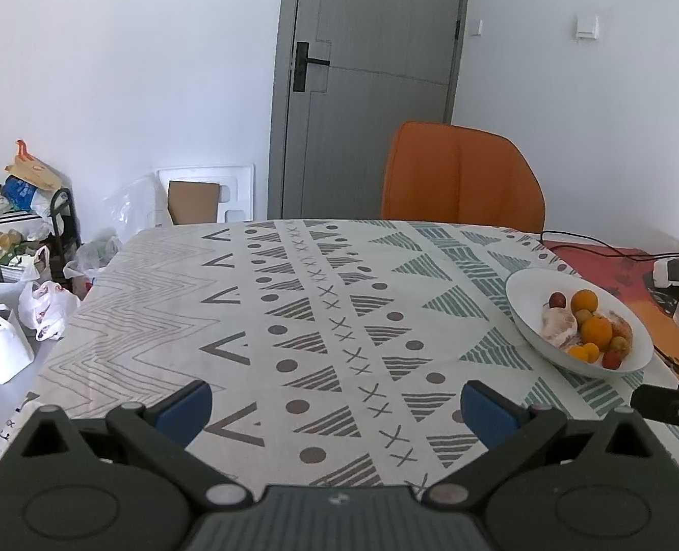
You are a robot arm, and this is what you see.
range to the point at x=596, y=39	82.9 centimetres.
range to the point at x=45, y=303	114.3 centimetres.
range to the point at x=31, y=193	125.1 centimetres.
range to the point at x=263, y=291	40.9 centimetres.
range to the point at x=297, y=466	23.3 centimetres.
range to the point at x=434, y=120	177.2 centimetres.
